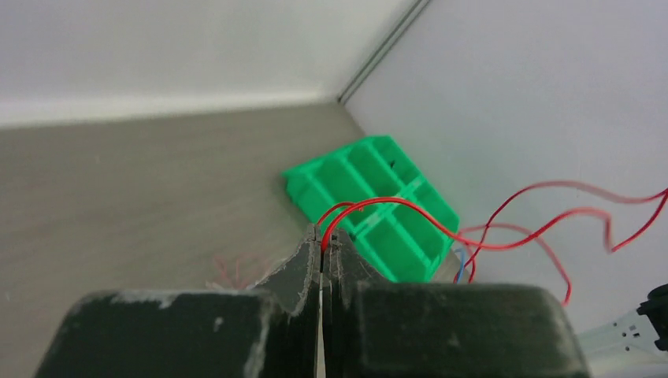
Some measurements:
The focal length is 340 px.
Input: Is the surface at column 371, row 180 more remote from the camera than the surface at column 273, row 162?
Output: yes
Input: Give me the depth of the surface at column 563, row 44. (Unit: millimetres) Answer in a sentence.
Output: I'd estimate 716 mm.
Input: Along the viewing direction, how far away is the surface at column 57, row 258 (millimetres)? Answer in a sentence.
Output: It's 401 mm away.
